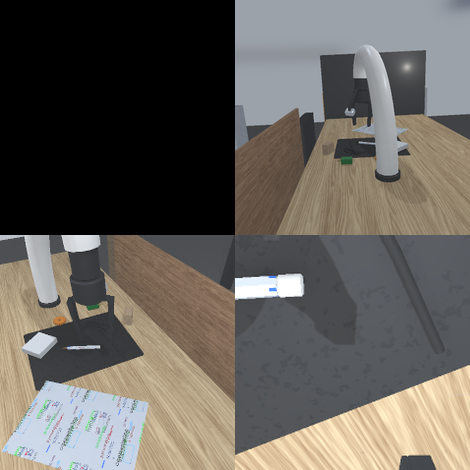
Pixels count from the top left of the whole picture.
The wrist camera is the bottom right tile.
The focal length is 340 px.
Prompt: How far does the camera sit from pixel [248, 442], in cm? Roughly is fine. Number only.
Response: 23

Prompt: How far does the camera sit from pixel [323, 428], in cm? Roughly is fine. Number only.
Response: 23

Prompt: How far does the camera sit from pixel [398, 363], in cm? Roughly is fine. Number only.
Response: 20

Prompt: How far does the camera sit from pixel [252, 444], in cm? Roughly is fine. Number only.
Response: 23

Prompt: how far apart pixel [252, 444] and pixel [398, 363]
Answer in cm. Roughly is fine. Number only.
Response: 11

